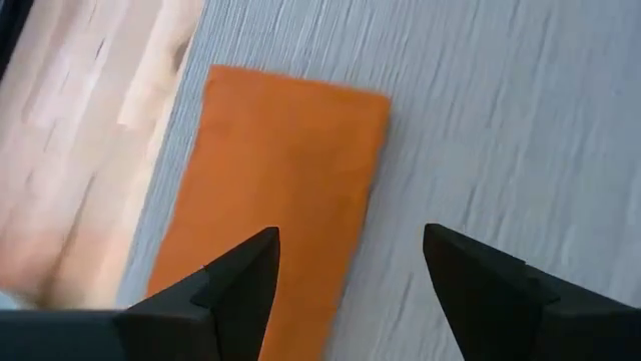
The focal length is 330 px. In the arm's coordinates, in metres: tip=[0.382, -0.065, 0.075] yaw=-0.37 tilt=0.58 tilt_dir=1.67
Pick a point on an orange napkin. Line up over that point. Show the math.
Orange napkin: pixel (278, 173)
Where the gripper would land: (382, 239)
Offset right in the image ~ -0.058 m
Offset up in the image ~ 0.038 m
Image right, in the arm's axes = (cos(yaw), sin(yaw)) = (cos(-0.37), sin(-0.37)) = (0.932, -0.362)
Image up, in the arm's axes = (-sin(yaw), cos(yaw)) = (0.362, 0.932)
Move = offset right * image right + offset up * image up = -0.058 * (0.932, -0.362) + 0.038 * (0.362, 0.932) = (-0.040, 0.056) m
Goal = tip + move = (0.382, -0.065) + (-0.040, 0.056) = (0.342, -0.009) m
Length of the move = sqrt((-0.040)**2 + 0.056**2) = 0.069 m
Already lined up (within 0.02 m)? 0.069 >= 0.02, so no
